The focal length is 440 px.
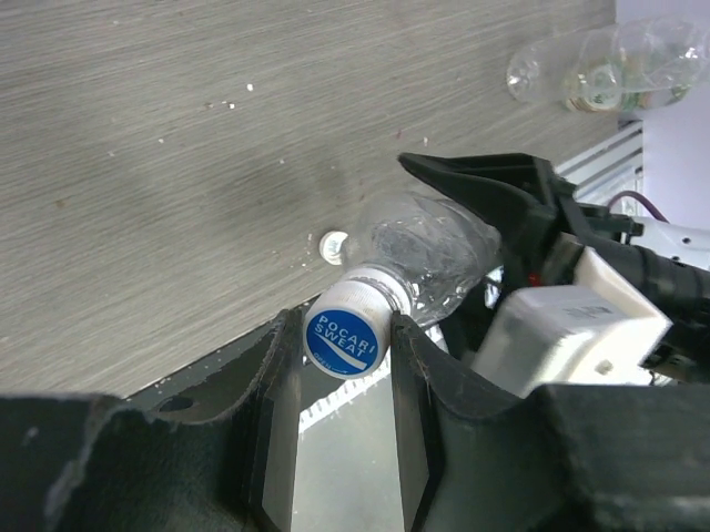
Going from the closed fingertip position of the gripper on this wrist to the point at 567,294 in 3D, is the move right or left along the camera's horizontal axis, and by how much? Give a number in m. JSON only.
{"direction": "right", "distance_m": 0.074}

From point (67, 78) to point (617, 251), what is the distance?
0.338 m

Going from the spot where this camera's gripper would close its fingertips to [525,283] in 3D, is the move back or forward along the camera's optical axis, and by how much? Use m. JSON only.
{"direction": "forward", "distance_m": 0.047}

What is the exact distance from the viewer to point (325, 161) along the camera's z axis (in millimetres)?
389

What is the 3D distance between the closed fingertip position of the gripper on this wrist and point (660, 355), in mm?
155

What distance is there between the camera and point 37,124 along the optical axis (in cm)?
27.5

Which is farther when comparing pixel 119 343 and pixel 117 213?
pixel 119 343

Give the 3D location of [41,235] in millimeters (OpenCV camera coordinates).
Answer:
(-212, -22, 290)

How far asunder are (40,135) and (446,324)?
28.1 centimetres

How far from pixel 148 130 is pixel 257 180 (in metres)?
0.089

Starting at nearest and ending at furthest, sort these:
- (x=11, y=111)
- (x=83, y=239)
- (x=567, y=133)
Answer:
(x=11, y=111) < (x=83, y=239) < (x=567, y=133)

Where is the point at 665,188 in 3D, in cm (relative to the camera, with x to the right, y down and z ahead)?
(47.5, -12.2, 66.2)

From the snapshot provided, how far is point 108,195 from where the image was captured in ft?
1.001

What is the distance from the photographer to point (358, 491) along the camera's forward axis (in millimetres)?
63

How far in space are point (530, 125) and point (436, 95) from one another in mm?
155

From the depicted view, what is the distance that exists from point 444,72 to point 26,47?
344 millimetres

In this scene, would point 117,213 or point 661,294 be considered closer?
point 661,294

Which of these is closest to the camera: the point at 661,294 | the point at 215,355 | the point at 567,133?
the point at 661,294

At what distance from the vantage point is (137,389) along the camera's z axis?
34.6 cm

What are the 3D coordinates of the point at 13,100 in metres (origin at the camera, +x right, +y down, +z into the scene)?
(-0.212, -0.104, 0.267)

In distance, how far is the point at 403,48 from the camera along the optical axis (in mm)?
405

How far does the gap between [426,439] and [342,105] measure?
0.387 metres

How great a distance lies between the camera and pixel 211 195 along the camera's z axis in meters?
0.343

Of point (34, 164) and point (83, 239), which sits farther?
point (83, 239)

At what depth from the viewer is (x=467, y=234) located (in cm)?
20.7

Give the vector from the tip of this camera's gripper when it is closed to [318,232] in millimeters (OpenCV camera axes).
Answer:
(-31, -51, 252)

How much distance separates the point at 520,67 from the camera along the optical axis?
486 millimetres
